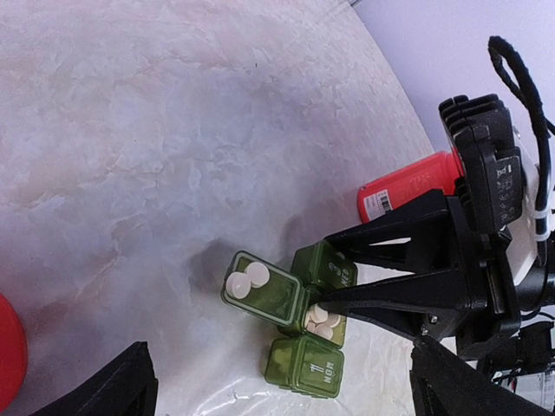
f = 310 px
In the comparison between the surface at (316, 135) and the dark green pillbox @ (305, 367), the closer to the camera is the dark green pillbox @ (305, 367).
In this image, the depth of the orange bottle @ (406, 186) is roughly 9 inches.
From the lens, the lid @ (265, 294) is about 6 inches away.
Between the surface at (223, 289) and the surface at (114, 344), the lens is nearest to the surface at (114, 344).
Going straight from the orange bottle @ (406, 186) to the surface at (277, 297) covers 6 inches.
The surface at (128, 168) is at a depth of 5 inches.
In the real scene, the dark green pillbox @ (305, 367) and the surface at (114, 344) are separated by 4 inches, point to point.
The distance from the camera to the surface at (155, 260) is 5 inches.
